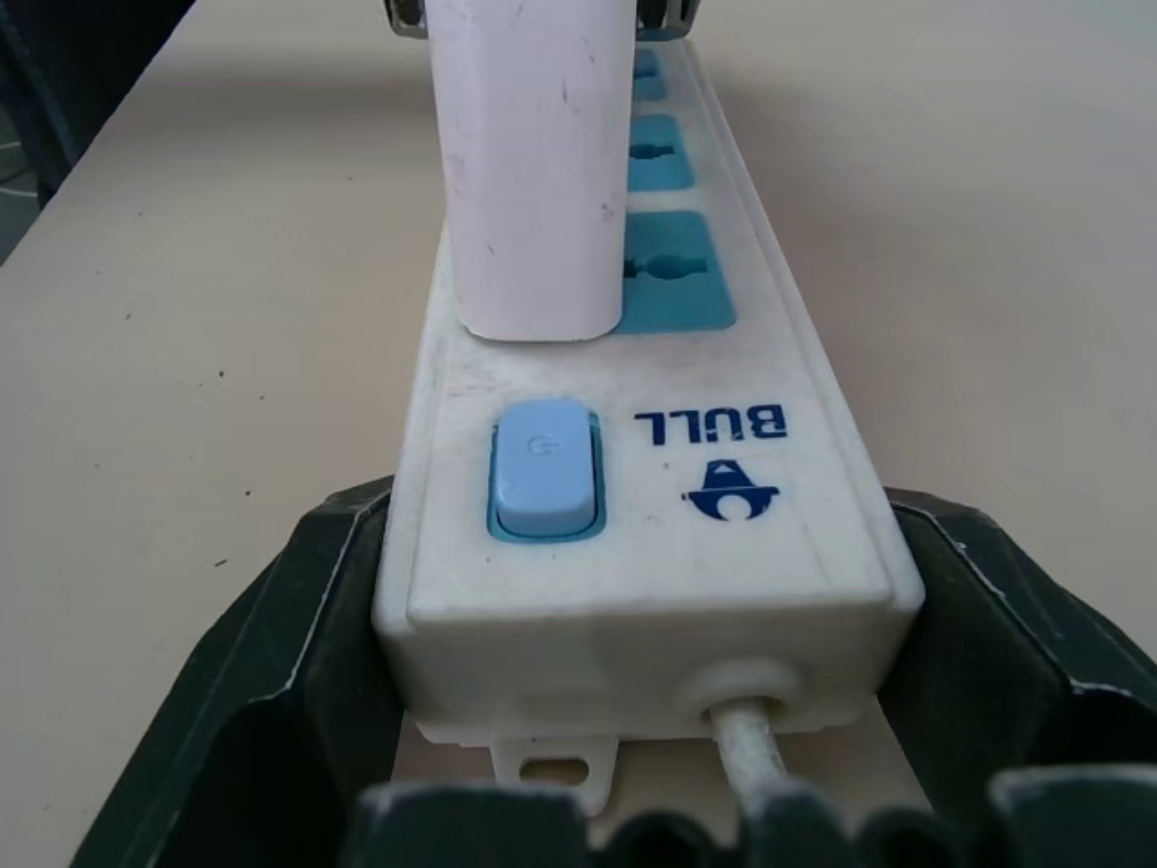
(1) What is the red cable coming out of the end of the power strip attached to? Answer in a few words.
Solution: The cable is white, not red, and goes into the strip's end.
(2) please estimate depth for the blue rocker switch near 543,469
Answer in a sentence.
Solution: The blue rocker switch near 543,469 lies at roughly 7.6 cm from the camera.
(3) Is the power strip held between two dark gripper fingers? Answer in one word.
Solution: Yes
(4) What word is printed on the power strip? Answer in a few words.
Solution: The word BULL
